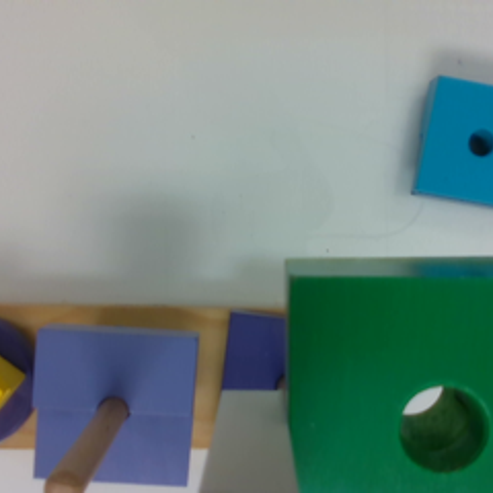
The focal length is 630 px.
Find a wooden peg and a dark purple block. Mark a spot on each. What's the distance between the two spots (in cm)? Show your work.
Wooden peg: pixel (77, 469), depth ~ 22.4 cm
Dark purple block: pixel (255, 352), depth ~ 37.1 cm
Gap across the image ~ 6.1 cm
Depth gap = 37.1 - 22.4 = 14.7 cm
Total distance = sqrt(gap across the image**2 + depth gap**2) = sqrt(6.1**2 + 14.7**2) = 15.9 cm
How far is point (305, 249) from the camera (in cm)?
40.6
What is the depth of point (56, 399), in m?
0.309
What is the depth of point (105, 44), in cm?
39.7
